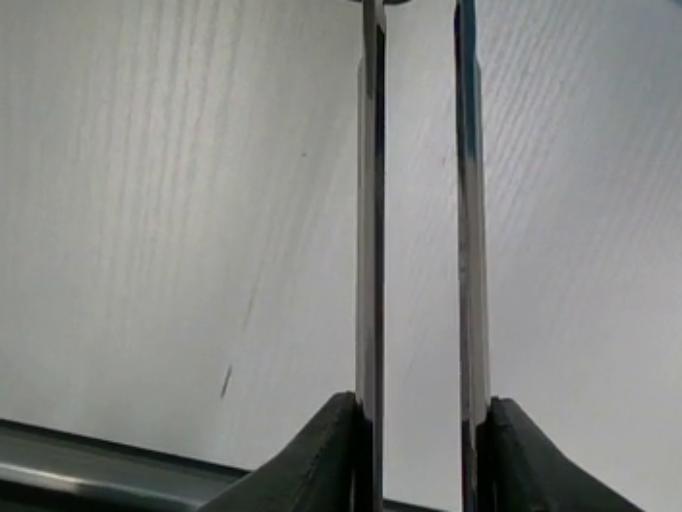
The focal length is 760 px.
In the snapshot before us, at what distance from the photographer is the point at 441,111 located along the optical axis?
26.0 cm

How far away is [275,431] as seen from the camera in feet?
1.041

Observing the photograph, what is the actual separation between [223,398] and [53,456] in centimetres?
7.8

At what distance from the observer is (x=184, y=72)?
0.260 metres

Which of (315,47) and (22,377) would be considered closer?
(315,47)

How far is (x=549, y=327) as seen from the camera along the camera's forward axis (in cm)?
29.1

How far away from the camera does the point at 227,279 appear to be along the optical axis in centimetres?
29.0

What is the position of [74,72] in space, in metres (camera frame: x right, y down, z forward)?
(-0.086, -0.059, 0.262)

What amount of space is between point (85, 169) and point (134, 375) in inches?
3.33

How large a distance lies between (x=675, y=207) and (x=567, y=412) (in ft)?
0.320

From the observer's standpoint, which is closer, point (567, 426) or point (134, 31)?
point (134, 31)

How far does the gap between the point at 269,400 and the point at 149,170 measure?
0.102m

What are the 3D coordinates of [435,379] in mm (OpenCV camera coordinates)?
(39, 51, 304)

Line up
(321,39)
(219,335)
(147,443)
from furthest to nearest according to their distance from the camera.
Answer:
1. (147,443)
2. (219,335)
3. (321,39)

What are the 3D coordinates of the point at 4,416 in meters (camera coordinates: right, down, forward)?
(-0.136, 0.066, 0.320)

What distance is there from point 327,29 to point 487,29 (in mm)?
52

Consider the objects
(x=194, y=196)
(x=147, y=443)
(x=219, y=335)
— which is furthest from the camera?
(x=147, y=443)

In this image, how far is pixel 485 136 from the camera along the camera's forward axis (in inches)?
10.33

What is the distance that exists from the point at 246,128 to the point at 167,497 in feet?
0.535

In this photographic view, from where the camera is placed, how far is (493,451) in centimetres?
11.8

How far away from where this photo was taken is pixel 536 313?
0.289 metres

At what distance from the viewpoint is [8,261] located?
291 millimetres
